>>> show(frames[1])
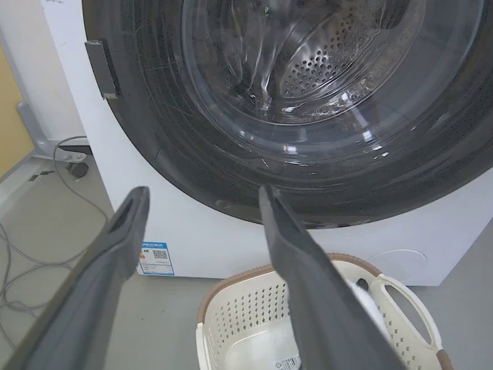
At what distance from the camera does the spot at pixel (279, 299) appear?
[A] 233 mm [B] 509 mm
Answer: [B]
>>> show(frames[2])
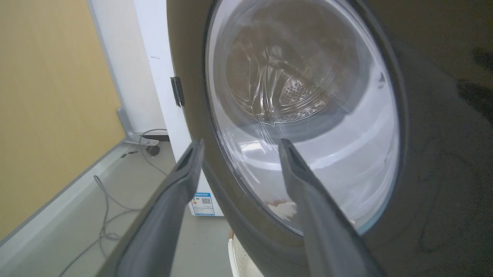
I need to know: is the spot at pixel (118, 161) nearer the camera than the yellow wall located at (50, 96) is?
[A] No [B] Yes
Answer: [A]
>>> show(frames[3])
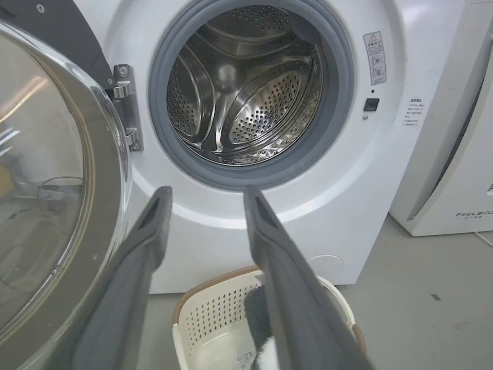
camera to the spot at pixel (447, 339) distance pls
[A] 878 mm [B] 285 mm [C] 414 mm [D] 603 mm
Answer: [D]
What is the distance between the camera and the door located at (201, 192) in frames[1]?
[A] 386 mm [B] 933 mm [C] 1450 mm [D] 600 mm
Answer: [A]
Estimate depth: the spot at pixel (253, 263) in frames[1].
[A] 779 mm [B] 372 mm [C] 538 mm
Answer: [C]
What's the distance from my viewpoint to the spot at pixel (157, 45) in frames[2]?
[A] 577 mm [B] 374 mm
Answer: [B]
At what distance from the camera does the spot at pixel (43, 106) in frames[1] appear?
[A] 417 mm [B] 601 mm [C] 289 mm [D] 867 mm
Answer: [D]
